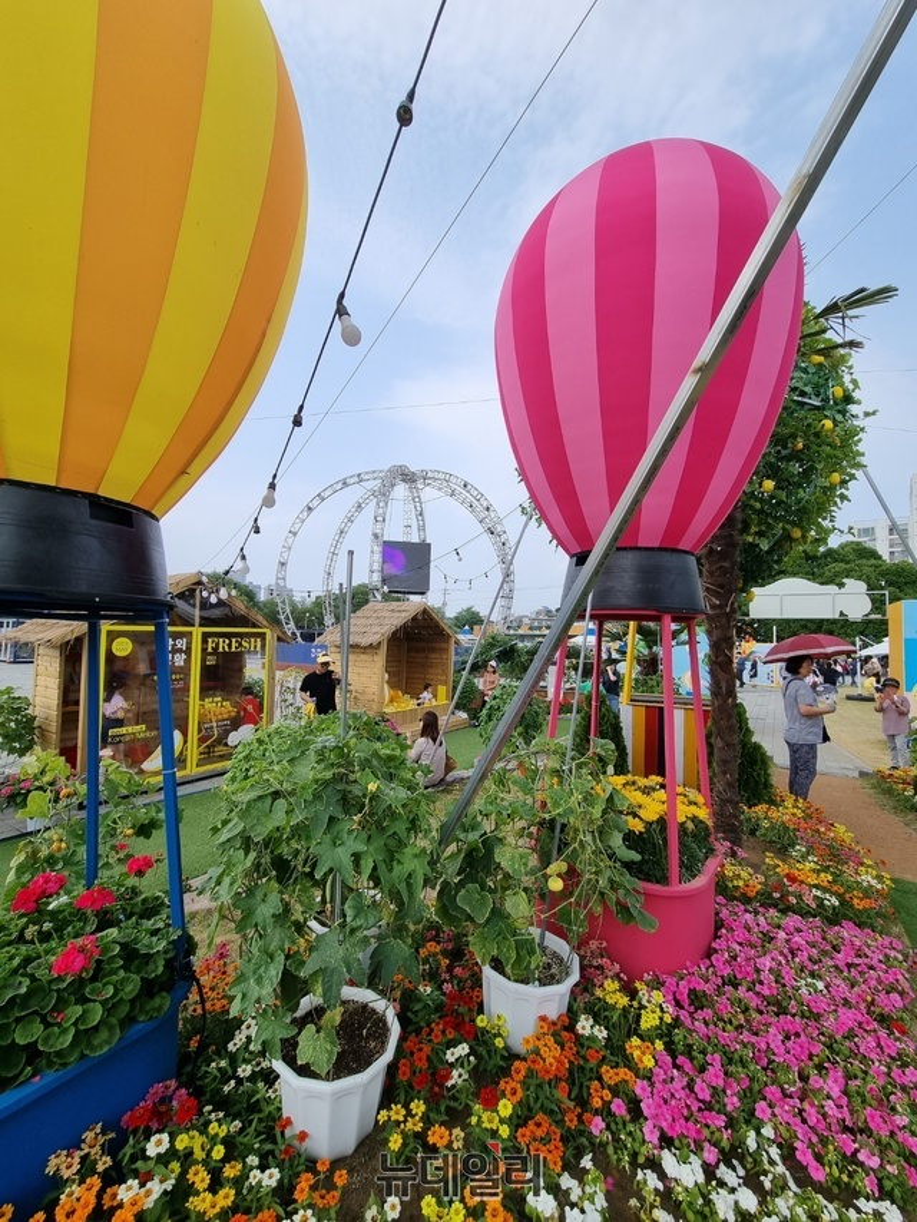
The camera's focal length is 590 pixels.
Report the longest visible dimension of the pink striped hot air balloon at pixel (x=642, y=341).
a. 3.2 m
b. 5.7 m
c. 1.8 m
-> c
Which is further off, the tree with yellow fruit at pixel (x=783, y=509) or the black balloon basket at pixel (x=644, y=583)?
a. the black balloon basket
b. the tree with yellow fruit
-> b
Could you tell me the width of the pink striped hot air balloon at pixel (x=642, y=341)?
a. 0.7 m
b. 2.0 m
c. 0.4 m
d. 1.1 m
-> d
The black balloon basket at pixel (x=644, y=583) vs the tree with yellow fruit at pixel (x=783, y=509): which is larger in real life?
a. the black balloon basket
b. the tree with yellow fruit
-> b
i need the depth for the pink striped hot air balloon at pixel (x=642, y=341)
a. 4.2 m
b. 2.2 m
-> b
